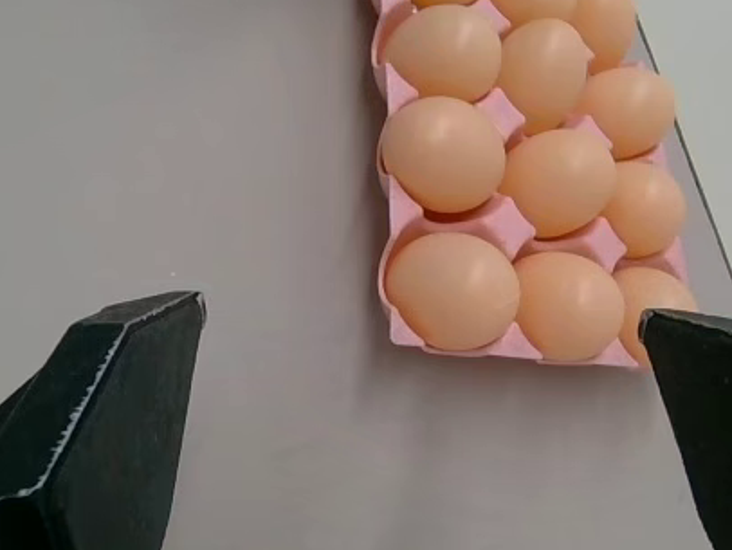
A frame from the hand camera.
The distance between the lens and point column 507, row 159 is 26.6 cm.
Between point column 47, row 489 and point column 633, row 267, the one more in the foreground is point column 47, row 489.
The photo places point column 316, row 385 at a depth of 22.3 cm.
The distance from the camera to point column 146, row 520 is 8.0 cm.
The camera's distance to point column 635, row 280 comes out to 26.3 cm.
